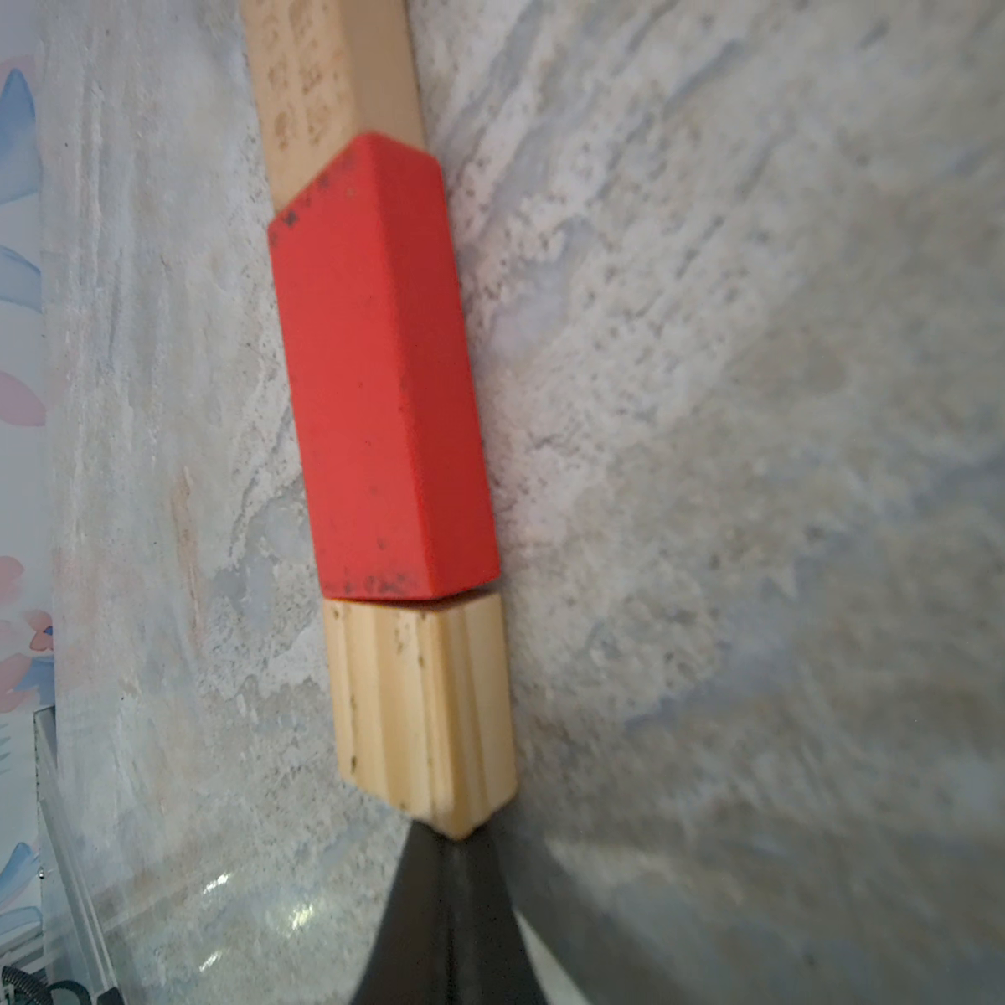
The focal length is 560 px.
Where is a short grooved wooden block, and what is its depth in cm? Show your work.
Location: (415, 657)
Endpoints: (412, 604), (430, 825)
Size in pixels = √((430 − 412)² + (825 − 604)²) = 222 px
Real size ≈ 3.0 cm
Distance from the camera = focal length × real size ÷ size in pixels = 560 × 3.0 ÷ 222 = 7.6 cm
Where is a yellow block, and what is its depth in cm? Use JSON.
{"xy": [332, 50], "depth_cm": 8.0}
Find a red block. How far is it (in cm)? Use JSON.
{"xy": [365, 266], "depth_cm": 8.0}
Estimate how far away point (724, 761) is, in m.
0.066
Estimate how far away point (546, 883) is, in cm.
8.7
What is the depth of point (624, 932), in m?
0.078
